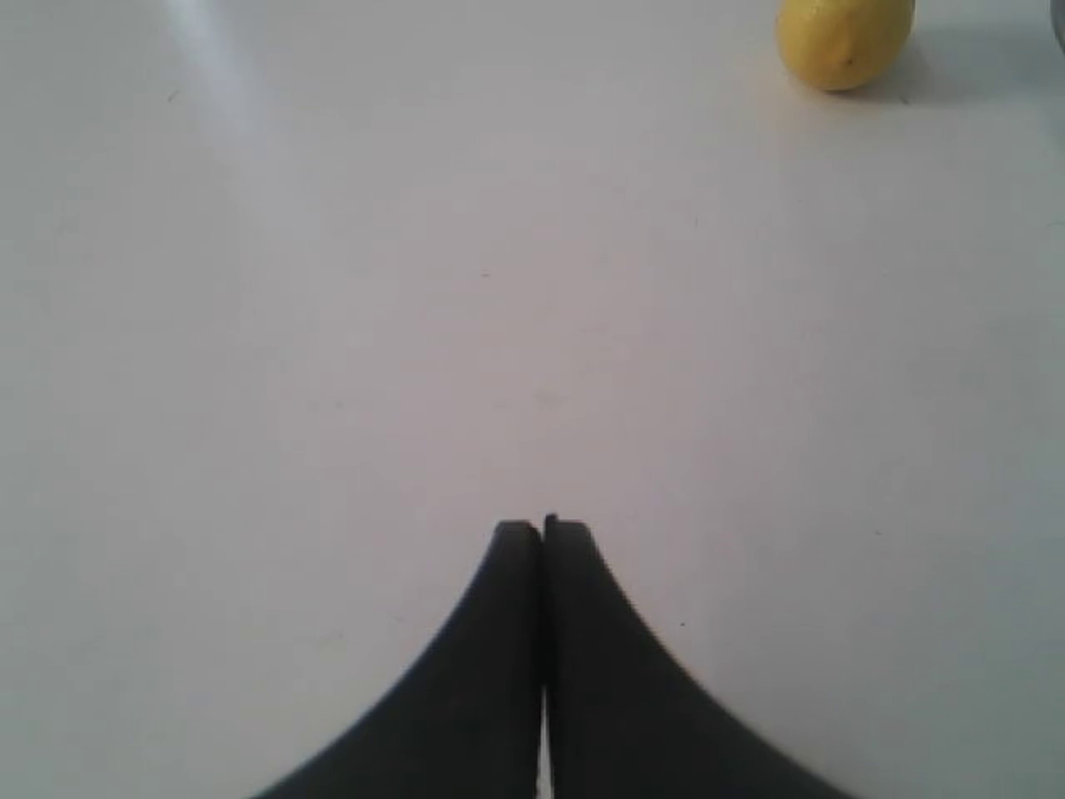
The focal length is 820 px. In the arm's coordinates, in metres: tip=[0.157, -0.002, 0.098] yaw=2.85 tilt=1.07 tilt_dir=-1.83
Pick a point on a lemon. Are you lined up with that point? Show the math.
Lemon: pixel (847, 37)
Where the gripper would land if it went straight down: (565, 776)
Error right in the image: about 0.124 m
Error up in the image: about 0.269 m
Image right, in the arm's axes = (cos(yaw), sin(yaw)) = (cos(2.85), sin(2.85)) = (-0.958, 0.287)
Image up, in the arm's axes = (-sin(yaw), cos(yaw)) = (-0.287, -0.958)
Move = error right * image right + error up * image up = 0.124 * (-0.958, 0.287) + 0.269 * (-0.287, -0.958) = (-0.196, -0.222) m
New position = tip + move = (0.157, -0.002) + (-0.196, -0.222) = (-0.039, -0.224) m
Distance to move = sqrt((-0.196)^2 + (-0.222)^2) = 0.296 m
Lined up (within 0.02 m)? 0.296 >= 0.02, so no
